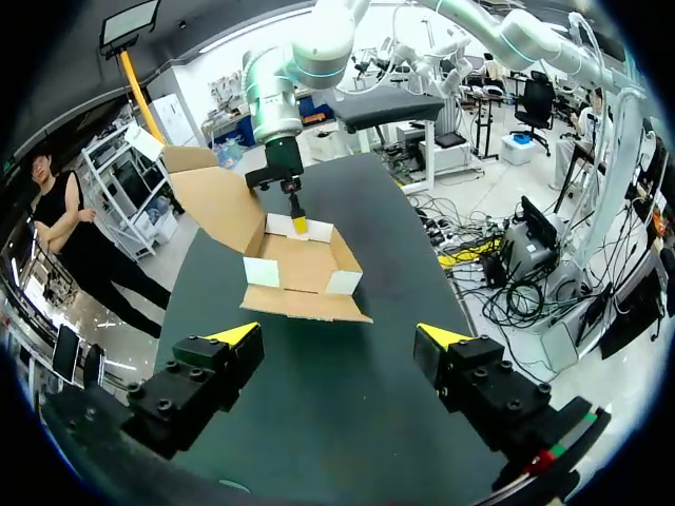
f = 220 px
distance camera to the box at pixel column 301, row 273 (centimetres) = 32.4
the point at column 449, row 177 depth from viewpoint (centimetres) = 178.1
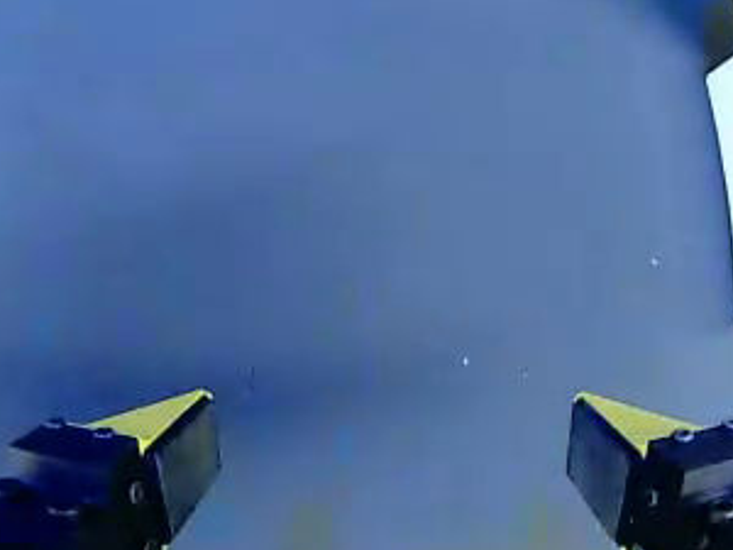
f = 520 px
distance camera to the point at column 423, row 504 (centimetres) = 20.9
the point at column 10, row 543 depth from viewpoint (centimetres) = 5.2
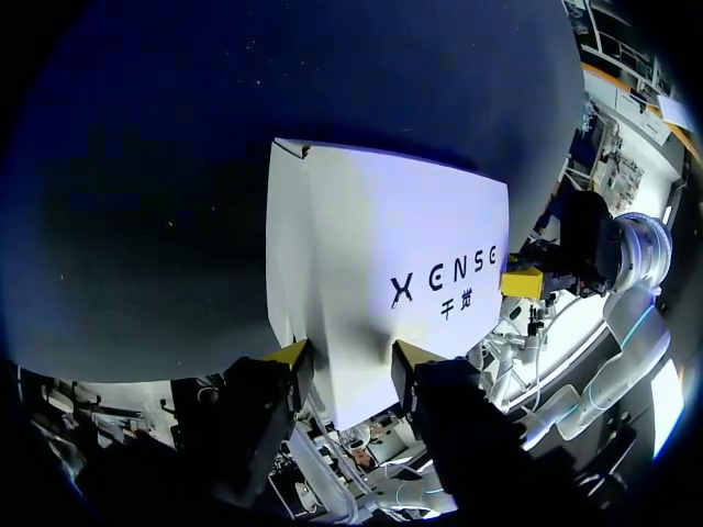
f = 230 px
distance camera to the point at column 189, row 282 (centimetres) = 12.4
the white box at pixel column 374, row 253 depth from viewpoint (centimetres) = 10.6
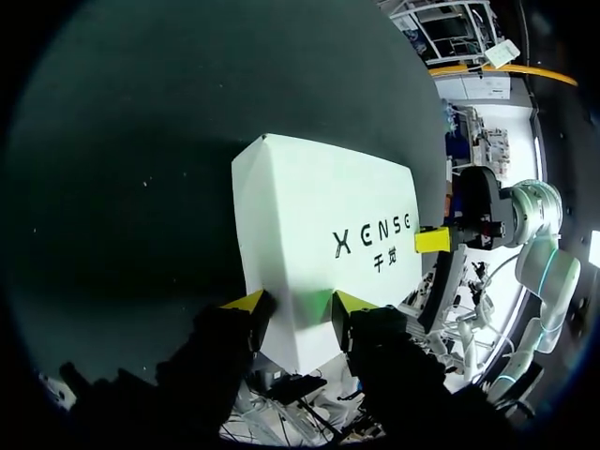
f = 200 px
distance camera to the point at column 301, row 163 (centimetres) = 9.9
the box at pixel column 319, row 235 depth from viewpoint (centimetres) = 10.4
